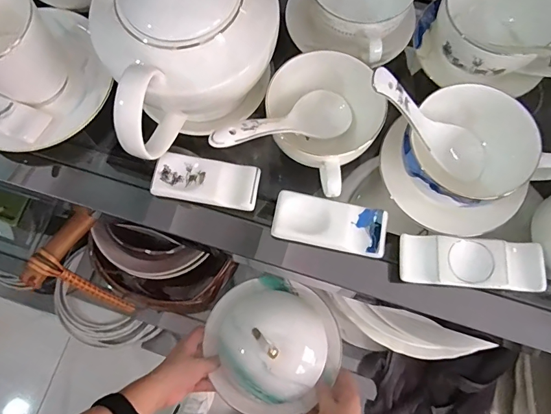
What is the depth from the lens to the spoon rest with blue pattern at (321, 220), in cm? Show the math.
Edges: (274, 212), (386, 236)
Real size parallel to the image plane ≈ 8.8 cm
Size in pixels = sqrt((386 - 274)^2 + (236 - 212)^2) = 115 px
Focal length ≈ 400 px
Depth = focal length * real size / size in pixels = 400 * 8.8 / 115 = 30.6 cm
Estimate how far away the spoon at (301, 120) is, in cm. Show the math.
Edges: (208, 137), (351, 124)
Real size parallel to the image plane ≈ 10.2 cm
Size in pixels = sqrt((351 - 208)^2 + (137 - 124)^2) = 144 px
Depth = focal length * real size / size in pixels = 400 * 10.2 / 144 = 28.3 cm
